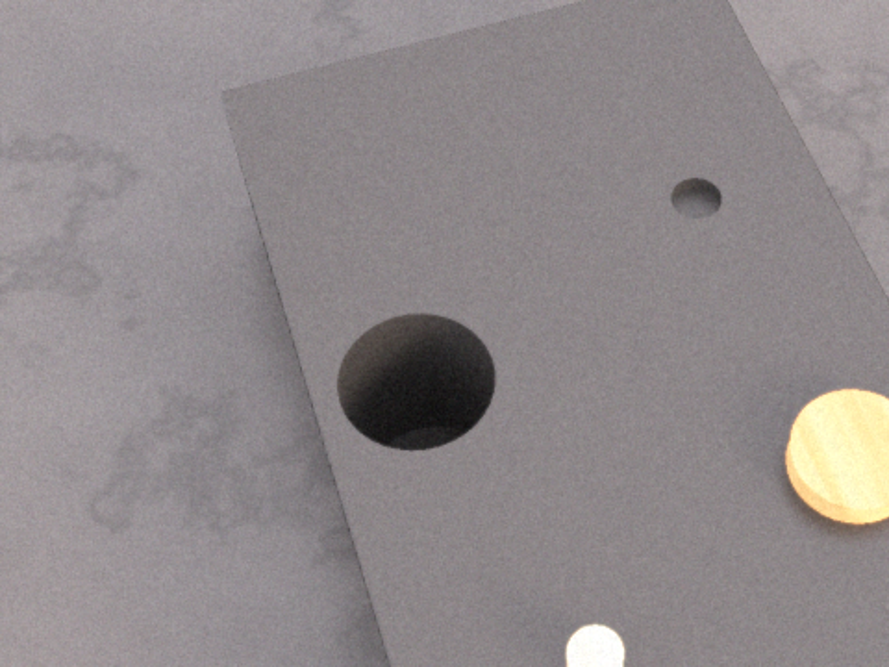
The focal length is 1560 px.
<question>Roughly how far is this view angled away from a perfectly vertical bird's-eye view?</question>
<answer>32 deg.</answer>
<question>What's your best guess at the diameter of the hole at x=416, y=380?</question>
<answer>34 millimetres.</answer>
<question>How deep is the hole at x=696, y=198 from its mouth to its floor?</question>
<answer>4 millimetres.</answer>
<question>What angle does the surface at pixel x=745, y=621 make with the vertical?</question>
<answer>90 deg.</answer>
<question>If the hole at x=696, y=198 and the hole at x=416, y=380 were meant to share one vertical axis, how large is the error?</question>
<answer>80 millimetres.</answer>
